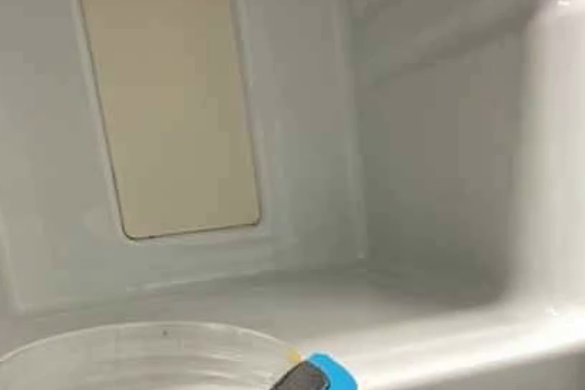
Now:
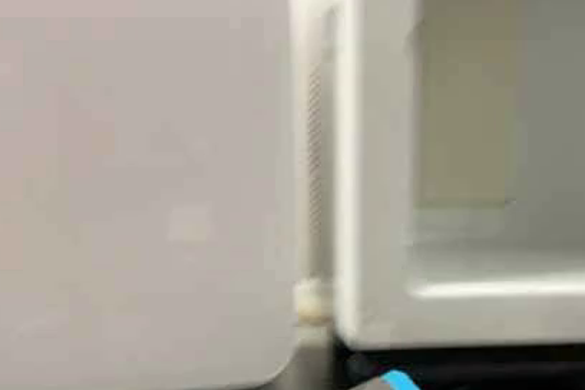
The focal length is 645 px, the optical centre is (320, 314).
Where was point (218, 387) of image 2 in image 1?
out of view
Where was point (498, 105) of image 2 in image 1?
[218, 87]
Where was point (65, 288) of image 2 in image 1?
out of view
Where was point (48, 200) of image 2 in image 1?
out of view
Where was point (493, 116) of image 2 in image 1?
[216, 104]
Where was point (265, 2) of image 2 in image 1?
out of view
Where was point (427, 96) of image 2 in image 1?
[114, 84]
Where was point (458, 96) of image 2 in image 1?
[158, 80]
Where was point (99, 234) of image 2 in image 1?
out of view
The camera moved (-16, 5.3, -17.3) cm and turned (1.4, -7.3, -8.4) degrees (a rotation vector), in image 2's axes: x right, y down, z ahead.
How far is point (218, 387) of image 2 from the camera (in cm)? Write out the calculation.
In image 1: out of view, so can't triangulate
Estimated depth: about 41.4 cm
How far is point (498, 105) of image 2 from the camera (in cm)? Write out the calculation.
In image 1: (218, 87)
Lens distortion: small
Corrected for the turn = (218, 87) rotated by (-1.4, 7.3, 8.4) degrees = (334, 100)
Shift in x = 334 - 498 = -164 px
Pixels from centre = 334 - 320 = 14 px
Depth = (focal length * move right - pixels from centre * move ahead) / shift = (645 * (-16) - 14 * (-17.3)) / (-164) = (-10320 - (-242.2)) / (-164) = -10077.8 / (-164) = 61.4 cm
